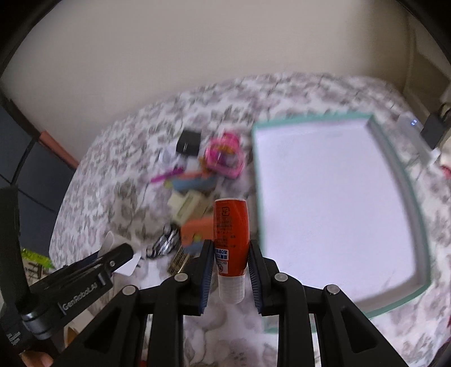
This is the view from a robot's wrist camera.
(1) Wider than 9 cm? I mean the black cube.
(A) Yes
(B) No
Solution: (B)
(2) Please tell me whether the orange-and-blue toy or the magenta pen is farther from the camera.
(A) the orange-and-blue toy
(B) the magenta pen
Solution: (B)
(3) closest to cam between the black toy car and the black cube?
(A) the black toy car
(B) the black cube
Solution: (A)
